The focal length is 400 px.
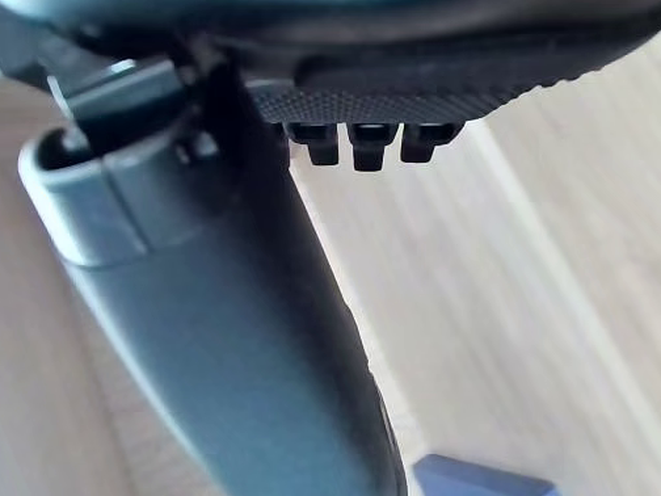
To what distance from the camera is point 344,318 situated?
6.9 cm

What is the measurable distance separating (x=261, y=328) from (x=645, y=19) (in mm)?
62

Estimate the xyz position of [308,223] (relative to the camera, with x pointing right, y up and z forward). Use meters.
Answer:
(-0.003, 0.004, 0.063)

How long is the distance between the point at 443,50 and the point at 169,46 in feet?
0.109

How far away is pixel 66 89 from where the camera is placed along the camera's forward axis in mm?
44

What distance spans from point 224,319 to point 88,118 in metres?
0.029

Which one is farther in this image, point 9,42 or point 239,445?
point 239,445

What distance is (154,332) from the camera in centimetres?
5.4

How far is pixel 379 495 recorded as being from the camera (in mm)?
81

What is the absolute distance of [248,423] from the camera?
63 millimetres

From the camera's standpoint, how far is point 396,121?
0.078m

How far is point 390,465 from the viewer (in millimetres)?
82

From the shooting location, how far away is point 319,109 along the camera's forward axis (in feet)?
0.224

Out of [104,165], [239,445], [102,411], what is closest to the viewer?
[104,165]

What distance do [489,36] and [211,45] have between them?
0.034 metres

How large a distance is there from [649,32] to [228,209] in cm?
5.7

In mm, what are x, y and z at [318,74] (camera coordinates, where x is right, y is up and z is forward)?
(-2, 23, 52)

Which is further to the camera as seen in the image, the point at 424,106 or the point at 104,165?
the point at 424,106

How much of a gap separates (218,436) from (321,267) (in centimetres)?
3.1

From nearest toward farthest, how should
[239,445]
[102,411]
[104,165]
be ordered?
[104,165] < [239,445] < [102,411]

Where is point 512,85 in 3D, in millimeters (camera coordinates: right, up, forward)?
(26, 23, 55)

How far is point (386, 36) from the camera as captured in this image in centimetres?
4.7

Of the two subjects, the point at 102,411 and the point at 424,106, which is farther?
the point at 102,411
